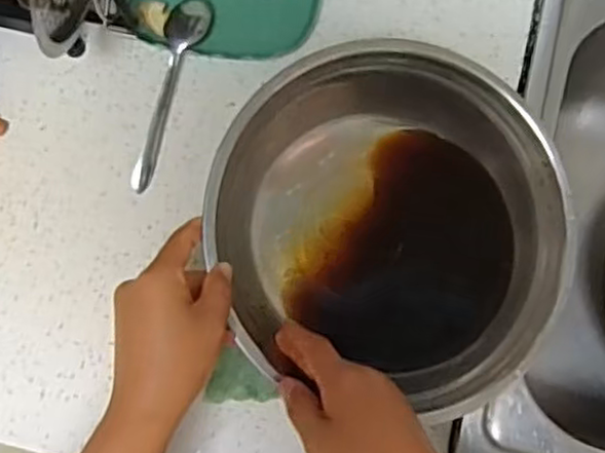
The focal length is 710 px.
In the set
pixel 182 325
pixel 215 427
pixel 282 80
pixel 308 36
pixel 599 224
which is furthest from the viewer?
pixel 599 224

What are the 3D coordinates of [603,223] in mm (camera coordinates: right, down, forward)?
(309, -3, 734)

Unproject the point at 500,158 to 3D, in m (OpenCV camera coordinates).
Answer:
(0.144, -0.049, 0.519)

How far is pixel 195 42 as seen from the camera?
0.571 meters

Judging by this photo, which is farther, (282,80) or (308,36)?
(308,36)

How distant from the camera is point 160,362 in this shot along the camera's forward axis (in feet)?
1.268

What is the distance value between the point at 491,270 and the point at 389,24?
0.726 ft

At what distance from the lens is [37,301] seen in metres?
0.552

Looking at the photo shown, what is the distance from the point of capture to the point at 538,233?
0.508 meters

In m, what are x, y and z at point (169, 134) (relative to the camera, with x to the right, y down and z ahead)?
(-0.107, -0.075, 0.576)

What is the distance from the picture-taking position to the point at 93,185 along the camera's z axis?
0.569m

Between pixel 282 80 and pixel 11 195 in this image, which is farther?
pixel 11 195

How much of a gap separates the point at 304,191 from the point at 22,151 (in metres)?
0.233

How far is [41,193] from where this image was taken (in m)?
0.568

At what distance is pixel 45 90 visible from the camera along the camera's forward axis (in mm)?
582

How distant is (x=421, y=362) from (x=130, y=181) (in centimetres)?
26.4

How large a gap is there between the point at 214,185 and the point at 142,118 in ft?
0.516

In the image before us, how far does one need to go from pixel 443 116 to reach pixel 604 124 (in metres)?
0.309

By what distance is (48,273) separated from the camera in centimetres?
55.6

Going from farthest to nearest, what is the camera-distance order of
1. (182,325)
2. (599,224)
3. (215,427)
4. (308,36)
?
(599,224) > (308,36) > (215,427) > (182,325)

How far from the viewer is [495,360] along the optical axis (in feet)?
1.610

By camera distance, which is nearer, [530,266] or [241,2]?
[530,266]

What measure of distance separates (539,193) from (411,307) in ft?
0.399
